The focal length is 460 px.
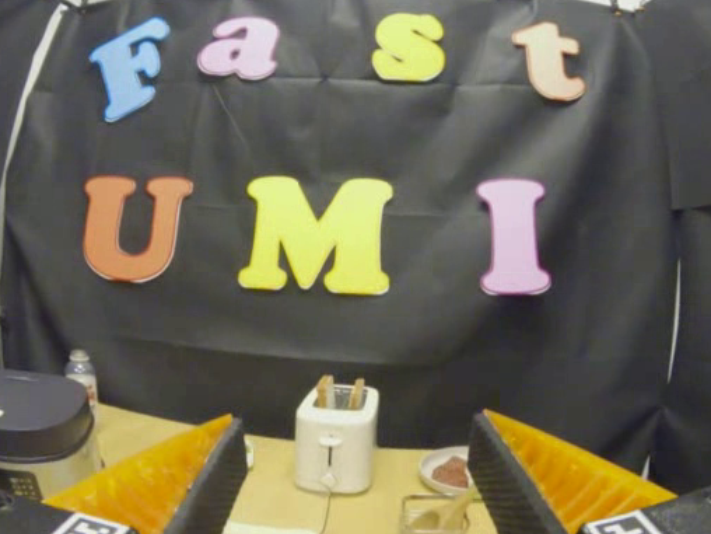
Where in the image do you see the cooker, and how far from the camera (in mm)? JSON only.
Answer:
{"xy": [18, 428], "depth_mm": 352}

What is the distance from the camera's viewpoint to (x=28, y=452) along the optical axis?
1.138ft

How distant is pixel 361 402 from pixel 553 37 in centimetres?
122.2

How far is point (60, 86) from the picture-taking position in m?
1.065

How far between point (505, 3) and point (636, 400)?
4.390 ft

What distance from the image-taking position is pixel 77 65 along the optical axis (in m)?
1.077

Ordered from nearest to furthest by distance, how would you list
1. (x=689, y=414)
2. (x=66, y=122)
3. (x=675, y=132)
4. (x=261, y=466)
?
(x=261, y=466), (x=689, y=414), (x=675, y=132), (x=66, y=122)

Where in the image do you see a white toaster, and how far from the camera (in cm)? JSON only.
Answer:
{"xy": [335, 435], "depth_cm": 63.3}

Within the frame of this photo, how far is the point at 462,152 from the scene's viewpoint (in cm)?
104.9

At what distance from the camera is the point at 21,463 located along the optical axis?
1.105ft

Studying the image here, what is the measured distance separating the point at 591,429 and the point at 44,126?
5.898 ft

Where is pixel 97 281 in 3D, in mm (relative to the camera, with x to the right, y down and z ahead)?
(-668, 48, 1022)

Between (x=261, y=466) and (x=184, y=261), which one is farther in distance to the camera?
(x=184, y=261)

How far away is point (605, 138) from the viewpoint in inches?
39.53

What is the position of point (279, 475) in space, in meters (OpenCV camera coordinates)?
(-0.130, 0.412, 0.693)

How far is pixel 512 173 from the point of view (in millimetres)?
1038

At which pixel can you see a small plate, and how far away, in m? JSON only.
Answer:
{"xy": [448, 470], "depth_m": 0.707}

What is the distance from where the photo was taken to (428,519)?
44.7 centimetres

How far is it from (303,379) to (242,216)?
1.532ft

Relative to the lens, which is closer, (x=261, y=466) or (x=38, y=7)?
(x=261, y=466)
